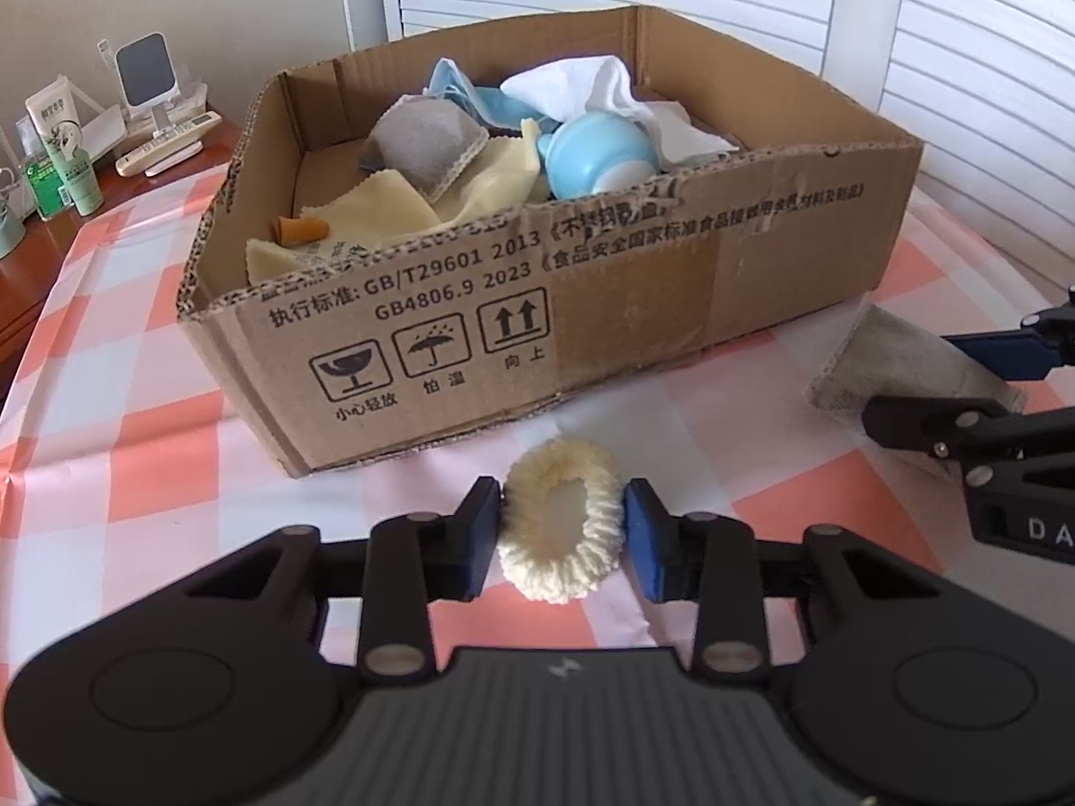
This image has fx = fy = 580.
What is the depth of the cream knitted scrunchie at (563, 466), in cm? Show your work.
Real size: about 4.5 cm
Opposite edges: (554, 604), (570, 436)
Apparent size = sqrt((570 - 554)^2 + (604 - 436)^2) = 169 px
Distance = focal length * real size / apparent size = 580 * 4.5 / 169 = 15.4 cm
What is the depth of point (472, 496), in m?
0.13
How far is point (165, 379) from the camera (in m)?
0.21
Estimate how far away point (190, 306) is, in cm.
12.5
